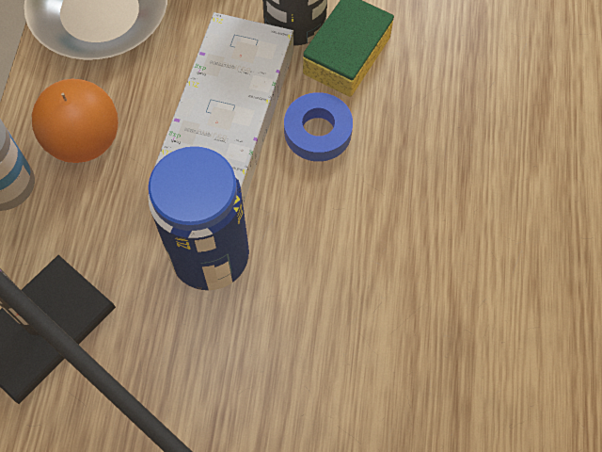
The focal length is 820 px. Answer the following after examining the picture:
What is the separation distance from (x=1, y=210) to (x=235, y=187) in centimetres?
27.9

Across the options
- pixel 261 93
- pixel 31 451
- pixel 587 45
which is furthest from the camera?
pixel 587 45

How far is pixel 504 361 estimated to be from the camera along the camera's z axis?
728 millimetres

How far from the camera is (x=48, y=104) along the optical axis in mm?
748

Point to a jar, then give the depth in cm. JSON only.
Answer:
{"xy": [199, 217], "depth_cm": 61.9}

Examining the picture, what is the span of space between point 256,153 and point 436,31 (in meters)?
0.245

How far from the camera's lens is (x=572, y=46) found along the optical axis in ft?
2.832

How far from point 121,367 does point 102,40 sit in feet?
1.139

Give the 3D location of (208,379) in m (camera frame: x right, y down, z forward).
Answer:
(-0.081, 0.133, 0.719)

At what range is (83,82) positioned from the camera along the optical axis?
76.6cm

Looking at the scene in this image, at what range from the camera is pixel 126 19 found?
868 millimetres

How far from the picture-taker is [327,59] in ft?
2.659

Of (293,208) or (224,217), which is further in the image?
(293,208)

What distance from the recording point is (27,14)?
85.0 cm

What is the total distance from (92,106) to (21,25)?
1.348 m

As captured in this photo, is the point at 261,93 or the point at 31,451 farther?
the point at 261,93

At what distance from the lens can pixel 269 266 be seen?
0.762 m

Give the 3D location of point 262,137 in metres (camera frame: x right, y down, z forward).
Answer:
(-0.037, -0.086, 0.800)

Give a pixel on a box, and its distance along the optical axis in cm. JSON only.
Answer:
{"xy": [232, 92], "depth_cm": 79.1}

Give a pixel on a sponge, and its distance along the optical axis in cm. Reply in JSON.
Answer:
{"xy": [347, 45], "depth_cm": 81.7}
